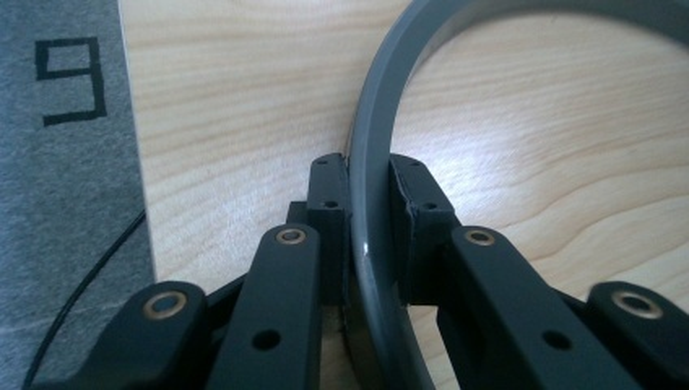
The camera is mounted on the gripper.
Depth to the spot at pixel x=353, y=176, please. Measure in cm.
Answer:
approximately 9.1cm
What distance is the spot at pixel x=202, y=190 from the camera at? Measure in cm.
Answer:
approximately 10.9cm
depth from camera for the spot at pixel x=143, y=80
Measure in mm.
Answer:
approximately 117mm
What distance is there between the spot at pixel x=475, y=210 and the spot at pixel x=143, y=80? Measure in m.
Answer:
approximately 0.121m
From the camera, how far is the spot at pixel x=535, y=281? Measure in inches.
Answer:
approximately 2.4in
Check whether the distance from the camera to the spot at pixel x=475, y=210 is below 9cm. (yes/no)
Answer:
no
